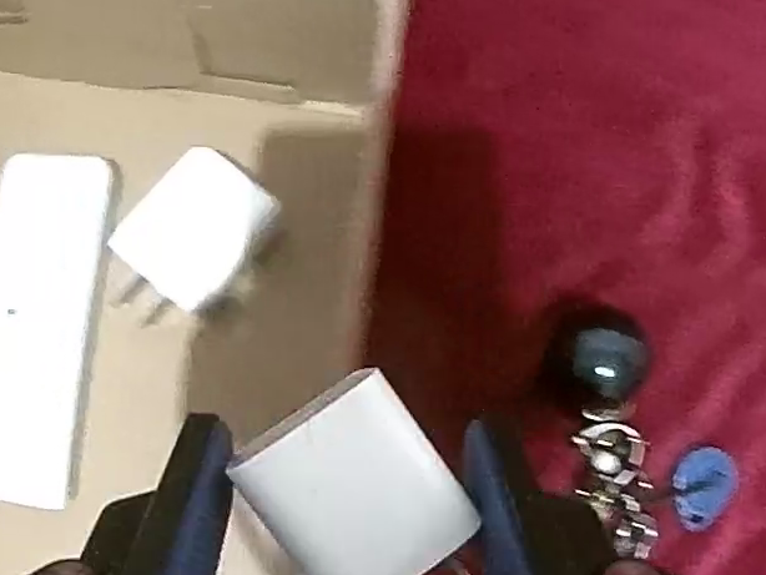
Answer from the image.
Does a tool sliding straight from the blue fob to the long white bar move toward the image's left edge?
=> yes
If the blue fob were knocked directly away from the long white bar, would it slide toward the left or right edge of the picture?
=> right
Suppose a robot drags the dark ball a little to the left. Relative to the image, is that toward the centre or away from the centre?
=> toward the centre
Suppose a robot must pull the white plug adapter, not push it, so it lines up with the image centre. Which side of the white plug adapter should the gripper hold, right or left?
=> right
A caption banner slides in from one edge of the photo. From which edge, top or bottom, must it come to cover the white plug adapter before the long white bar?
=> top
